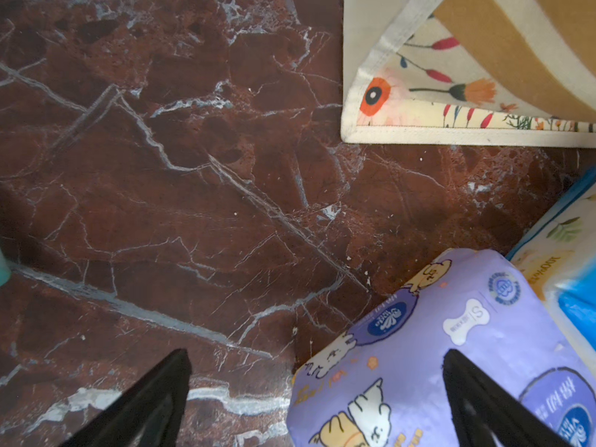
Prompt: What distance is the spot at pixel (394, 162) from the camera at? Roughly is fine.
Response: Roughly 18 cm

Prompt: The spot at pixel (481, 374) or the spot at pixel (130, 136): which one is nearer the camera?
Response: The spot at pixel (481, 374)

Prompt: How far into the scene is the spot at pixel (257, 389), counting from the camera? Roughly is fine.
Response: Roughly 17 cm

